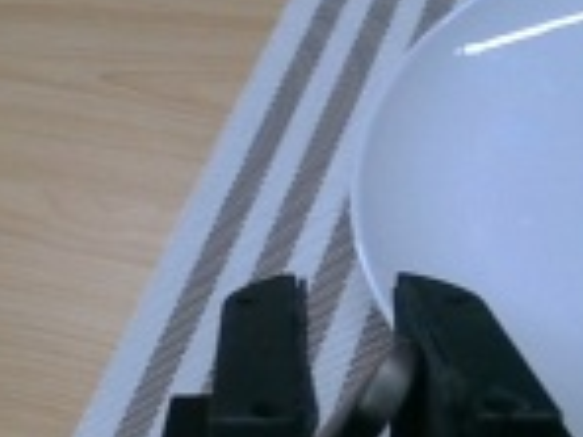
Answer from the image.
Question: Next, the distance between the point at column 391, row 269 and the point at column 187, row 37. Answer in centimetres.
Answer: Best guess: 16.5 centimetres.

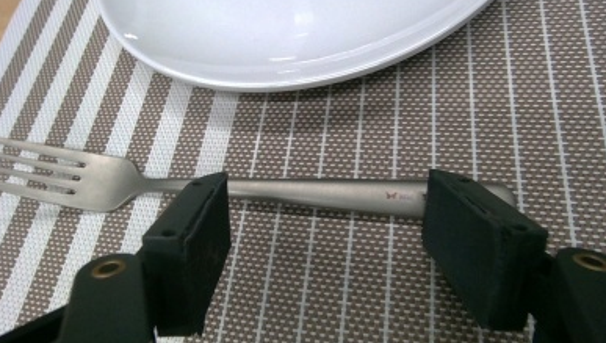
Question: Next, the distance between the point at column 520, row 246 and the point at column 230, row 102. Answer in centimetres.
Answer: Best guess: 11.4 centimetres.

